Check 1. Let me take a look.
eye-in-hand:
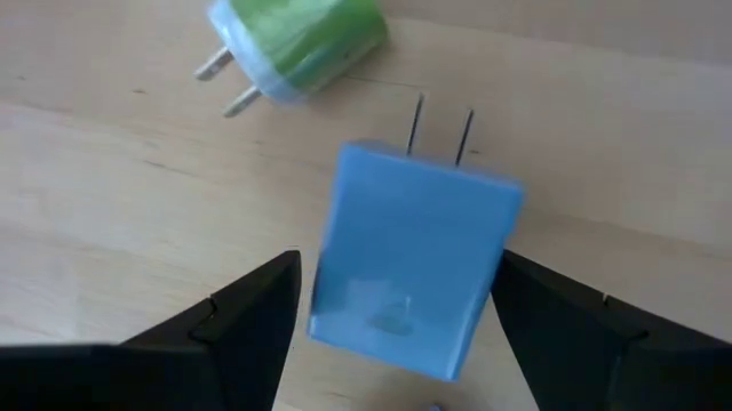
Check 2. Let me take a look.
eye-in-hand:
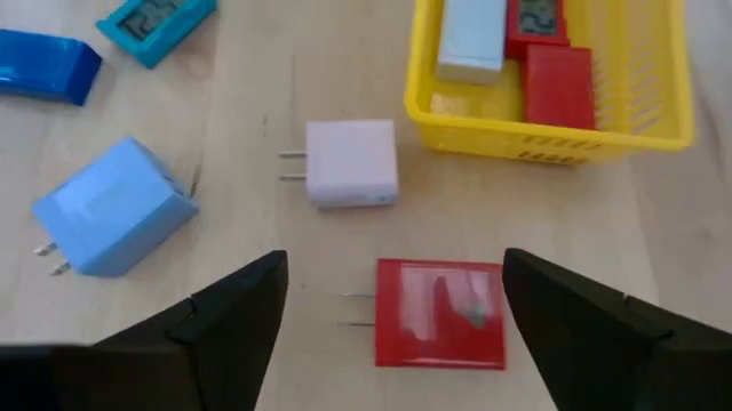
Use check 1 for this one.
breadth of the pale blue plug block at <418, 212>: 4.1 centimetres
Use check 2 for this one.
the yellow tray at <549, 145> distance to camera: 16.7 centimetres
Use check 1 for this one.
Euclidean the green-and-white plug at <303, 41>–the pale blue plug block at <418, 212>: 4.8 centimetres
